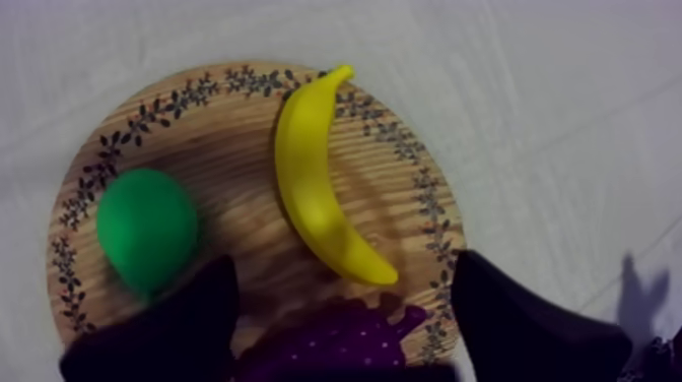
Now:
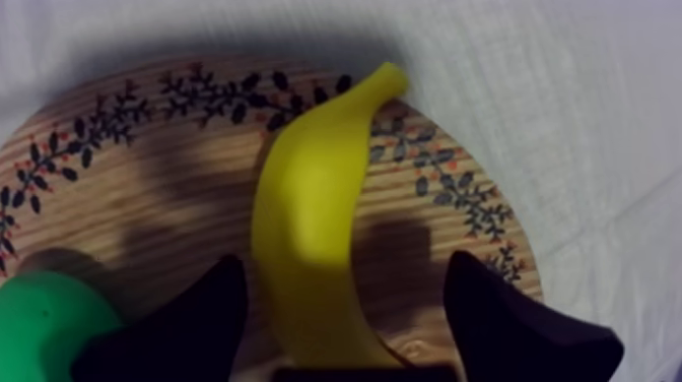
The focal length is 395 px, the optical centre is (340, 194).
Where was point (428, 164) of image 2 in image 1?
[369, 117]
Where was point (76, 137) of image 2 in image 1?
[172, 102]
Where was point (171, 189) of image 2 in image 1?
[227, 131]
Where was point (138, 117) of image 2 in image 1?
[211, 92]
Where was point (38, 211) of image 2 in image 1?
[139, 145]
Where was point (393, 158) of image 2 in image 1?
[349, 115]
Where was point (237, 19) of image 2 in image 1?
[262, 45]
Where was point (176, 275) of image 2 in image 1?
[225, 184]
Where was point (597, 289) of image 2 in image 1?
[507, 211]
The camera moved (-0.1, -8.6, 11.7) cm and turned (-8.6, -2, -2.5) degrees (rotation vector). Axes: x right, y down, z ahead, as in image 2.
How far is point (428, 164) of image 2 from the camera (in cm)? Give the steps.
In image 1: (369, 117)
Lens distortion: small
Without the rotation = (369, 117) rotated by (8.6, 2, 2.5) degrees = (389, 54)
Parallax in y = 54 - 164 = -110 px
Pixels from centre = 54 - 194 = -140 px
Depth = (focal length * move down - pixels from centre * move ahead) / parallax = (395 * (-8.6) - (-140) * 11.7) / (-110) = (-3397 - (-1638)) / (-110) = -1759 / (-110) = 16.0 cm
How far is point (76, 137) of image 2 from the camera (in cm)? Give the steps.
In image 1: (172, 102)
Lens distortion: too large to triangulate
Estimated depth ~ 13.1 cm
